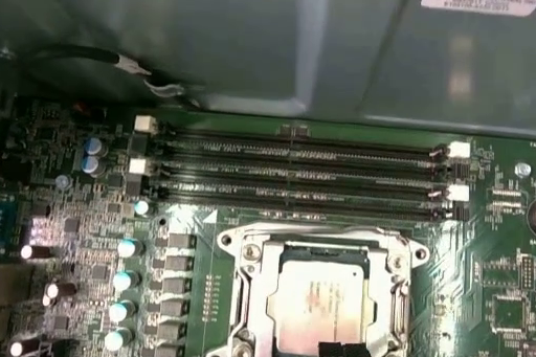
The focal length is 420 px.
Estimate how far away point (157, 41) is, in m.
0.152
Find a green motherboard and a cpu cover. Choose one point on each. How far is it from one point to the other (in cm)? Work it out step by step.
Green motherboard: at (511, 291), depth ≈ 20.3 cm
Cpu cover: at (251, 297), depth ≈ 19.1 cm
Difference across the image ≈ 12.6 cm
Depth difference = 20.3 - 19.1 = 1.2 cm
Distance = sqrt(difference across the image^2 + depth difference^2) = sqrt(12.6^2 + 1.2^2) = 12.7 cm
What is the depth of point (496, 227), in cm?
20.7
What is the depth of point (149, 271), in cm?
19.6
